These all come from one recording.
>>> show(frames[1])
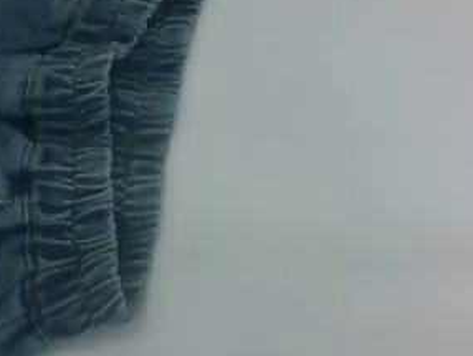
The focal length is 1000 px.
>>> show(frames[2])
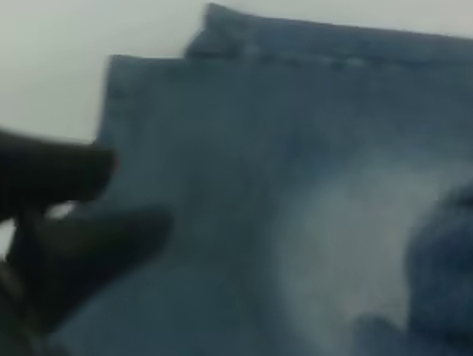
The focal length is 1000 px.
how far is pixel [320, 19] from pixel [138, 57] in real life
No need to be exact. approx. 4 inches
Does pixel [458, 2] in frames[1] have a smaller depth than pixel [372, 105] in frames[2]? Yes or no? no
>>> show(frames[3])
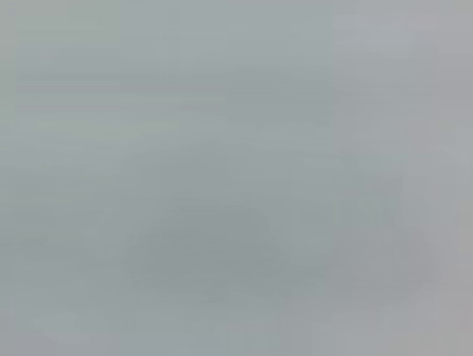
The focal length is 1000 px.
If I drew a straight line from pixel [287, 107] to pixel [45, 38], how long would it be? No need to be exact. approx. 5 inches
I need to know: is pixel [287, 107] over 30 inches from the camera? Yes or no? no
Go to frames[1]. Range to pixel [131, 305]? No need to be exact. approx. 17 inches
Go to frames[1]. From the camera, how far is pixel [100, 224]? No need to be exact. approx. 18 inches
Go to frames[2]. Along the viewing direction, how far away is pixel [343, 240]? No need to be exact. approx. 15 inches
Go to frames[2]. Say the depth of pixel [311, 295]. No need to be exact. approx. 15 inches
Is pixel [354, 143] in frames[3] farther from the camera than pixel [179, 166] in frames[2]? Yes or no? yes
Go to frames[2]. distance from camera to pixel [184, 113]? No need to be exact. approx. 18 inches
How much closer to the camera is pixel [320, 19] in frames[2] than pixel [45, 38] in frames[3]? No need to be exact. 4 inches
